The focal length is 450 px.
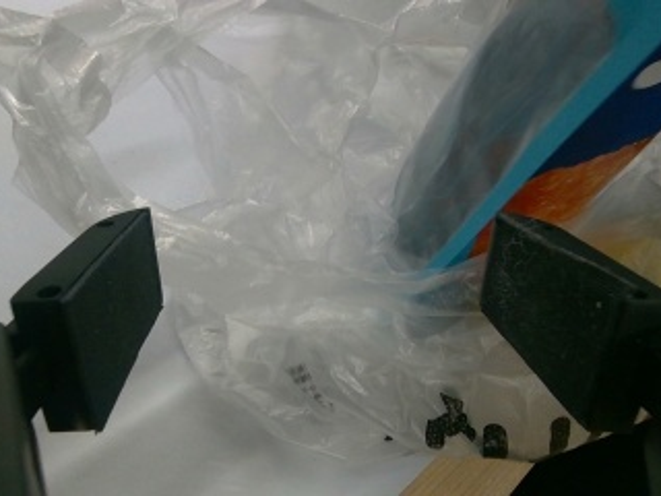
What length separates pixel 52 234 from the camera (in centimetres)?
19.4

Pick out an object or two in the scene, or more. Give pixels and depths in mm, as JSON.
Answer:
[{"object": "bag", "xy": [267, 257], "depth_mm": 195}]

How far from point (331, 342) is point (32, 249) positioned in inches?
5.42

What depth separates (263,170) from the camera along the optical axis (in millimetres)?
237

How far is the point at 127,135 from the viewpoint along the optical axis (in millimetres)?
246

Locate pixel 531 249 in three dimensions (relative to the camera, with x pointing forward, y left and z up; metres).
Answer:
(0.092, -0.040, 0.000)

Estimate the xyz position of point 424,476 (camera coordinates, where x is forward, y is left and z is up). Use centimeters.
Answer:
(17.6, -3.6, -8.8)

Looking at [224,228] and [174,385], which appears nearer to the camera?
[174,385]

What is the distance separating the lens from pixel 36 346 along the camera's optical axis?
0.220 feet

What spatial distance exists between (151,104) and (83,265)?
0.224 meters

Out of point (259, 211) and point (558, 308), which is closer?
point (558, 308)

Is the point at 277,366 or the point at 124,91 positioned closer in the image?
the point at 277,366

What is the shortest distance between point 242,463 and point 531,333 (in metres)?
0.116

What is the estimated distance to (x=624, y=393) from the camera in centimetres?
7.8

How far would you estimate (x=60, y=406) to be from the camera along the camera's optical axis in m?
0.071

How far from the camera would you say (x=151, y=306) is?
0.327ft

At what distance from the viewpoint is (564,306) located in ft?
0.277

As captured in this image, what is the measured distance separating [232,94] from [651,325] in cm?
24.1
